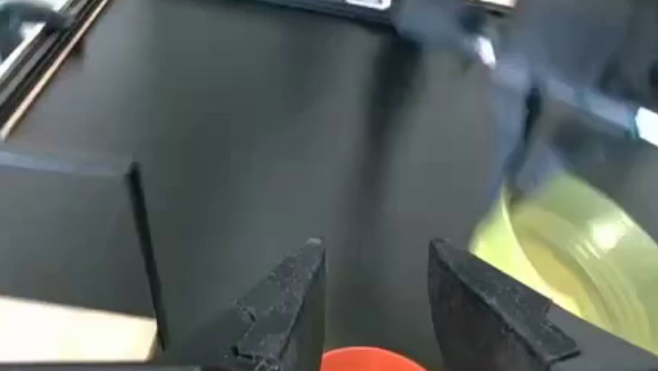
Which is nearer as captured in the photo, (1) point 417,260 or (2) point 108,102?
(1) point 417,260

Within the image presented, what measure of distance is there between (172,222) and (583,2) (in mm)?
318

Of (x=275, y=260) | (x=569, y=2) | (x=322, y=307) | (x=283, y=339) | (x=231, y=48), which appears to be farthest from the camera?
(x=231, y=48)

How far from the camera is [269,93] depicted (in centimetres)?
50.2

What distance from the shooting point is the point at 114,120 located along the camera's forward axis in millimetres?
452

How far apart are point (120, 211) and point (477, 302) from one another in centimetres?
36.8

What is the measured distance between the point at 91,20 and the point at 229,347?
0.57 metres

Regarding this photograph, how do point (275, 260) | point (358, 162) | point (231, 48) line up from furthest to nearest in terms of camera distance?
point (231, 48), point (358, 162), point (275, 260)

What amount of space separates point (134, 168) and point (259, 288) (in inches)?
5.59

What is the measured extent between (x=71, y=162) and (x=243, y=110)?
11.43 inches

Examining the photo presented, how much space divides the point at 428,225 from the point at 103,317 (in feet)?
0.84

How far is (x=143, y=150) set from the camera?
1.427 ft

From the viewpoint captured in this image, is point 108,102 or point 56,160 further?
point 108,102

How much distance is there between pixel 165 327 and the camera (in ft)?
1.01

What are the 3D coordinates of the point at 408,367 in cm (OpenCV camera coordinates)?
(4.8, 11.0, 30.3)

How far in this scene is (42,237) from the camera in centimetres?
37.0

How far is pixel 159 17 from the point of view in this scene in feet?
1.81

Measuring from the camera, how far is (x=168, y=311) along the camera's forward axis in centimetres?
34.9

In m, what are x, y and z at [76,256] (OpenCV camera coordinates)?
(-0.185, 0.051, 0.365)

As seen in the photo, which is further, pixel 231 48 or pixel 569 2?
pixel 231 48

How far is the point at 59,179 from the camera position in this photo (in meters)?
0.40

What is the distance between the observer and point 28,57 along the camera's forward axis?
0.47 meters

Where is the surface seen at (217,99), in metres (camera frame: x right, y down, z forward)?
(-0.109, -0.084, 0.486)
